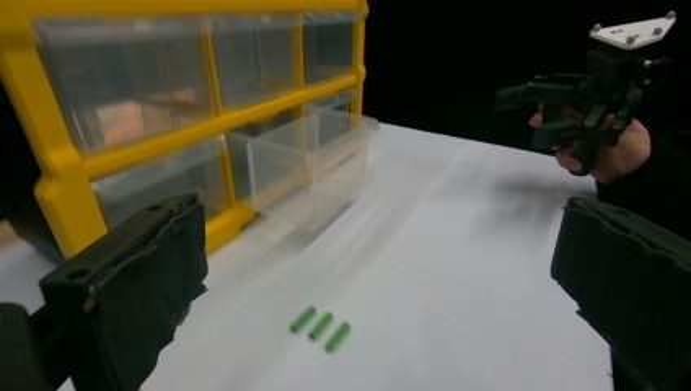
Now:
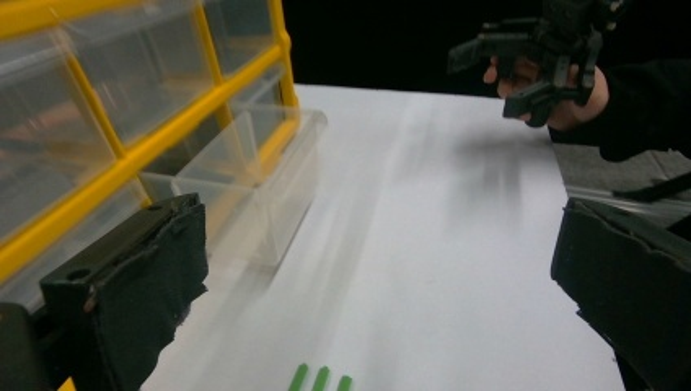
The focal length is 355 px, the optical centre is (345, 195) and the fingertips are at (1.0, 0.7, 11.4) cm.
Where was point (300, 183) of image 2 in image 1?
[349, 174]
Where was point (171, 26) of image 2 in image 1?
[276, 39]
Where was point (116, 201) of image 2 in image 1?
[203, 146]
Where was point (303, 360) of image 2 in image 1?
[313, 304]
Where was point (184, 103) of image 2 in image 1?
[272, 94]
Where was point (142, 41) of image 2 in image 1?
[252, 41]
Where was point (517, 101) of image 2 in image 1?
[545, 132]
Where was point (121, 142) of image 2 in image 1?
[220, 105]
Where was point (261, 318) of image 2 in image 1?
[288, 271]
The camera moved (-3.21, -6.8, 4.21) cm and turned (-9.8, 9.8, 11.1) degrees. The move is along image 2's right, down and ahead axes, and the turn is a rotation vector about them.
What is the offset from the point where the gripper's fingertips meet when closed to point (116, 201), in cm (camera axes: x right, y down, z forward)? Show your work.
In image 1: (203, 146)
Lens distortion: small
Corrected for the turn = (203, 146) rotated by (9.8, -9.8, -11.1) degrees = (106, 113)
Disparity in y = 113 − 201 = -88 px
Pixels from centre = 113 − 195 = -82 px
Depth = (focal length × move down − pixels from centre × move ahead) / disparity = (355 × (-6.8) − (-82) × 4.21) / (-88) = (-2414 − (-345.22)) / (-88) = -2068.78 / (-88) = 23.5 cm
Right of the camera = (x − centre x) × depth / focal length = (116 − 345) × 23.5 / 355 = -15.2 cm
Down from the camera = (y − centre y) × depth / focal length = (201 − 195) × 23.5 / 355 = 0.4 cm
Offset = (right, down, depth) − fingertips = (-15.2, 0.4, 23.5) − (1.0, 0.7, 11.4) = (-16.2, -0.3, 12.1) cm
Between the fingers? no
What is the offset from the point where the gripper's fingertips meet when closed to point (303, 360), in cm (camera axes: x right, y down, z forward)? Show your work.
In image 1: (313, 304)
Lens distortion: small
Corrected for the turn = (313, 304) rotated by (9.8, -9.8, -11.1) degrees = (269, 252)
Disparity in y = 252 − 360 = -108 px
Pixels from centre = 252 − 195 = 57 px
Depth = (focal length × move down − pixels from centre × move ahead) / disparity = (355 × (-6.8) − 57 × 4.21) / (-108) = (-2414 − 239.97) / (-108) = -2653.97 / (-108) = 24.6 cm
Right of the camera = (x − centre x) × depth / focal length = (303 − 345) × 24.6 / 355 = -2.9 cm
Down from the camera = (y − centre y) × depth / focal length = (360 − 195) × 24.6 / 355 = 11.4 cm
Offset = (right, down, depth) − fingertips = (-2.9, 11.4, 24.6) − (1.0, 0.7, 11.4) = (-3.9, 10.7, 13.2) cm
Between the fingers? no
